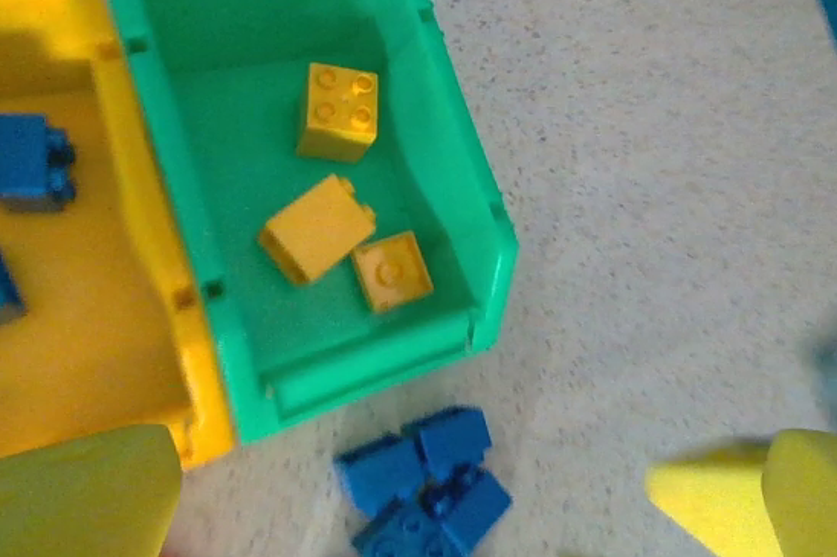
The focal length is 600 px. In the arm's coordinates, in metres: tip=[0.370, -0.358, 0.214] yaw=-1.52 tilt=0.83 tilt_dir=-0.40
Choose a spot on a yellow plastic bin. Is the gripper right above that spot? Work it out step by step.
Yellow plastic bin: at (81, 333)
Going straight down, the gripper lands at: (298, 420)
Error right in the picture ≈ -0.084 m
Error up in the picture ≈ 0.033 m
Picture right, in the arm's axes = (cos(yaw), sin(yaw)) = (cos(-1.52), sin(-1.52)) = (0.051, -0.999)
Picture up, in the arm's axes = (-sin(yaw), cos(yaw)) = (0.999, 0.051)
Move = error right · picture right + error up · picture up = -0.084 · (0.051, -0.999) + 0.033 · (0.999, 0.051) = (0.029, 0.086) m
Goal = tip + move = (0.370, -0.358) + (0.029, 0.086) = (0.399, -0.272) m
Distance to move = √(0.029² + 0.086²) = 0.091 m
Lined up (within 0.02 m)? 0.091 ≥ 0.02, so no
